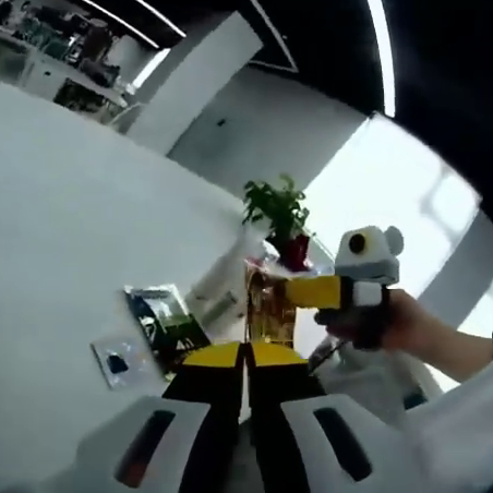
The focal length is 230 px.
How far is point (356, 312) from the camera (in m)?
0.192
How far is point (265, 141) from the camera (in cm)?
291.3
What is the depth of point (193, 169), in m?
3.401
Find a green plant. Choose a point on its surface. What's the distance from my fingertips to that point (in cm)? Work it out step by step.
Where the fingertips would meet: at (230, 325), depth ≈ 12.4 cm
Green plant: at (269, 203), depth ≈ 109.5 cm
Ahead = object depth − fingertip depth = 109.5 − 12.4 = 97.1 cm
Right of the fingertips ≈ 16.8 cm
Down from the fingertips ≈ -20.9 cm
Straight-line distance = √(ahead² + right² + down²) = √(97.1² + 16.8² + (-20.9)²) = 100.7 cm
